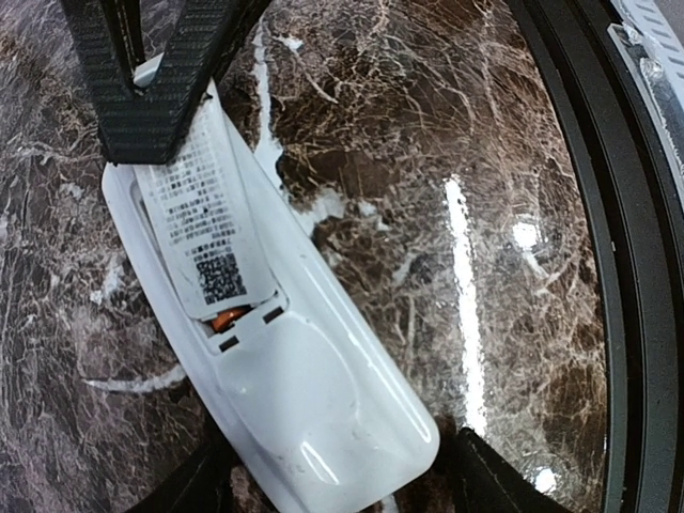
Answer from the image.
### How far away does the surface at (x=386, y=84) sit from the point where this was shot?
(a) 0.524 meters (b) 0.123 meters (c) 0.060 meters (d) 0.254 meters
(b)

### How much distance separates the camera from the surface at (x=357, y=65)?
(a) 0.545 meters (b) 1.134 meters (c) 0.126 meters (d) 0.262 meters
(c)

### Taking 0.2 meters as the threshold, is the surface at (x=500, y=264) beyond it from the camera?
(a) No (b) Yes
(a)

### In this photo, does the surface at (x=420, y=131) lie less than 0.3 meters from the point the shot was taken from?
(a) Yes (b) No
(a)

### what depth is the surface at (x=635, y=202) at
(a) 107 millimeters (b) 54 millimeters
(a)

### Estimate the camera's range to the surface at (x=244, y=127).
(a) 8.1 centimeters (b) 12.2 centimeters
(b)

